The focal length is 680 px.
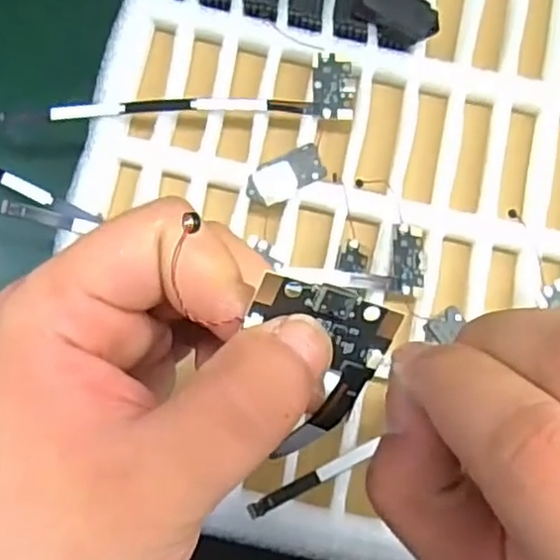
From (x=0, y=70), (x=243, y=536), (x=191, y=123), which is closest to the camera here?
(x=243, y=536)

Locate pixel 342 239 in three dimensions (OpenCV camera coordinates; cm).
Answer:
(3.2, -2.1, 34.3)

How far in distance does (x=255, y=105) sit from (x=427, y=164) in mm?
101

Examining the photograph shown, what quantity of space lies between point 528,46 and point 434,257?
0.144m

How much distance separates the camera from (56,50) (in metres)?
0.415

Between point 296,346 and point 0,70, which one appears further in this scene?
point 0,70

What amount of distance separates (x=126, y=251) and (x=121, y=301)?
12 millimetres

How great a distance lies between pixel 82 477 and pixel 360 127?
0.842ft

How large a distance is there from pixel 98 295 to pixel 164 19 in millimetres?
242

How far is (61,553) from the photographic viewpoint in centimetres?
14.0

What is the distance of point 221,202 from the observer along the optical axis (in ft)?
1.179

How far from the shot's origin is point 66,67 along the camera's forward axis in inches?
16.35

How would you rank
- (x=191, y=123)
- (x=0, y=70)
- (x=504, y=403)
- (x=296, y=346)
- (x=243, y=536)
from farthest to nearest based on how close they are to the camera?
(x=0, y=70), (x=191, y=123), (x=243, y=536), (x=296, y=346), (x=504, y=403)

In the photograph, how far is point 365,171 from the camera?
1.201 ft

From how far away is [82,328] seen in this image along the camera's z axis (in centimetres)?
15.7

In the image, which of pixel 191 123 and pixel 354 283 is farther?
pixel 191 123

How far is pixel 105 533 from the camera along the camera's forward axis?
14.0 centimetres

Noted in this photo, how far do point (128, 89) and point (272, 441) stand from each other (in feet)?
0.856

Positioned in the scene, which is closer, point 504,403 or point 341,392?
point 504,403

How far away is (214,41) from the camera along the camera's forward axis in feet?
1.175

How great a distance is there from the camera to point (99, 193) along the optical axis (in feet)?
1.126

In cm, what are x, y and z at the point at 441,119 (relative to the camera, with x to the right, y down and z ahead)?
(8.9, -8.9, 37.2)

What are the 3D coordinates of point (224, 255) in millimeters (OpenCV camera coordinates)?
(-13, -6, 163)
